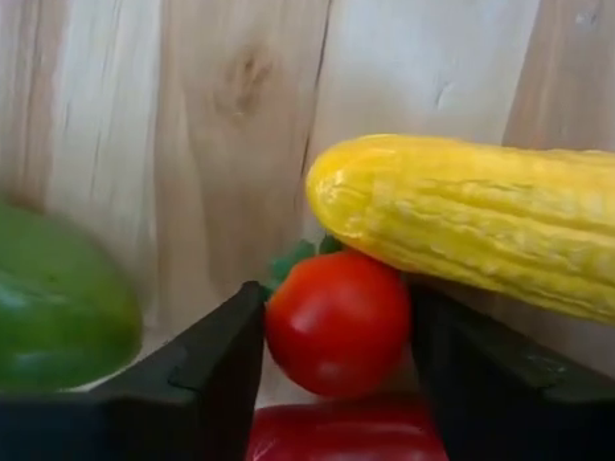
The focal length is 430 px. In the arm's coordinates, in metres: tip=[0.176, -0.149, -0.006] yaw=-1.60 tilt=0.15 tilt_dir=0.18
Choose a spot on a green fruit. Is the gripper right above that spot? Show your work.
Green fruit: at (5, 309)
Spot straight below the gripper: (338, 301)
Error right in the image ≈ -0.068 m
Error up in the image ≈ 0.008 m
Image right, in the arm's axes = (cos(yaw), sin(yaw)) = (cos(-1.60), sin(-1.60)) = (-0.029, -1.000)
Image up, in the arm's axes = (-sin(yaw), cos(yaw)) = (1.000, -0.029)
Move = error right · image right + error up · image up = -0.068 · (-0.029, -1.000) + 0.008 · (1.000, -0.029) = (0.010, 0.068) m
Target = tip + move = (0.176, -0.149) + (0.010, 0.068) = (0.186, -0.081) m
Length of the move = √(0.010² + 0.068²) = 0.069 m
Lined up (within 0.02 m)? 0.069 ≥ 0.02, so no
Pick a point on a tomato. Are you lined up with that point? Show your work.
Tomato: at (337, 310)
Spot straight below the gripper: (338, 301)
Error right in the image ≈ -0.001 m
Error up in the image ≈ 0.008 m, after correcting for the viewing angle (in raw pixels, the point is below the landing spot)
Image right, in the arm's axes = (cos(yaw), sin(yaw)) = (cos(-1.60), sin(-1.60)) = (-0.029, -1.000)
Image up, in the arm's axes = (-sin(yaw), cos(yaw)) = (1.000, -0.029)
Move = error right · image right + error up · image up = -0.001 · (-0.029, -1.000) + 0.008 · (1.000, -0.029) = (0.008, 0.001) m
Target = tip + move = (0.176, -0.149) + (0.008, 0.001) = (0.184, -0.148) m
Length of the move = √(0.008² + 0.001²) = 0.008 m
Lined up (within 0.02 m)? 0.008 < 0.02, so yes
